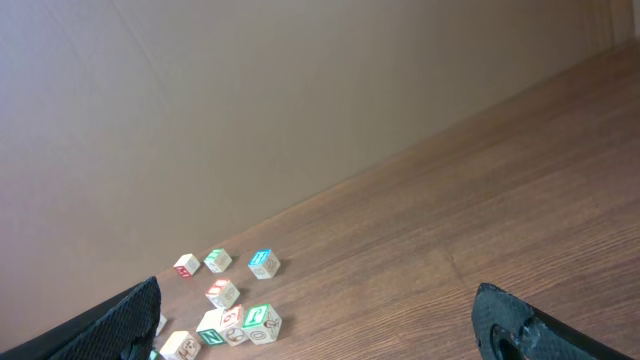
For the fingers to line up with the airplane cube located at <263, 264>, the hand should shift 0.08 m to the left.
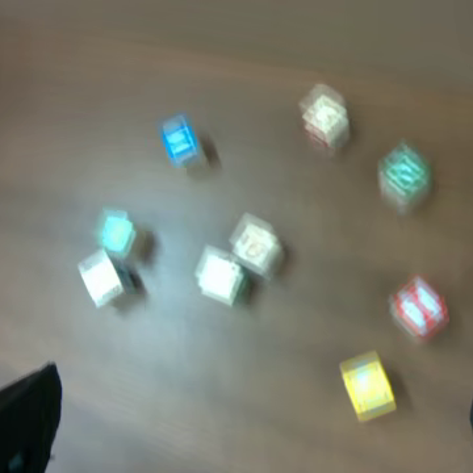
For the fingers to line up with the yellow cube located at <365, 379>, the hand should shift 0.07 m to the right.
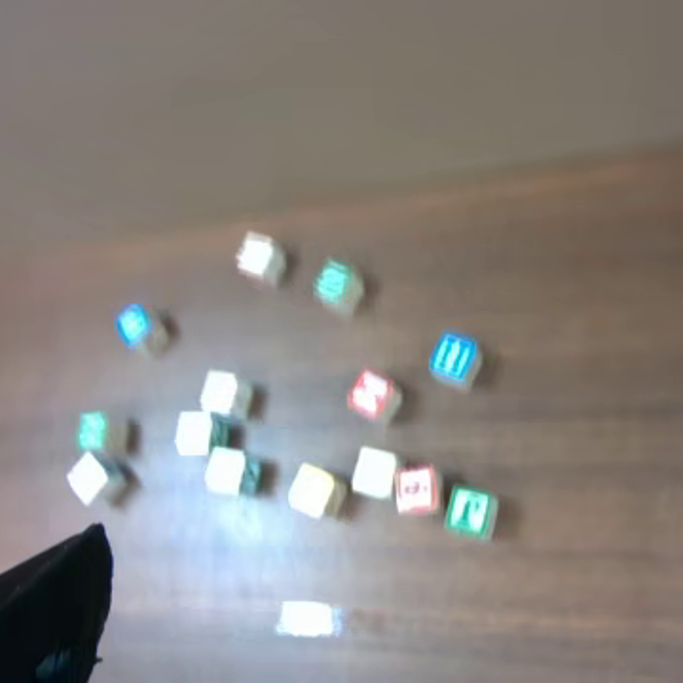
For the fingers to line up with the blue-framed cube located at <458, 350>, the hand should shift 0.04 m to the right.
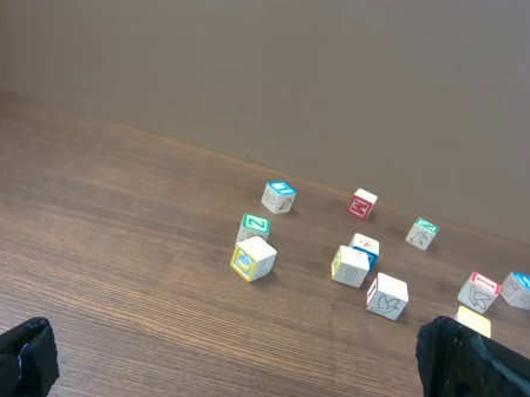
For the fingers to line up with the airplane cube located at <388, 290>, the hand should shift 0.14 m to the right.
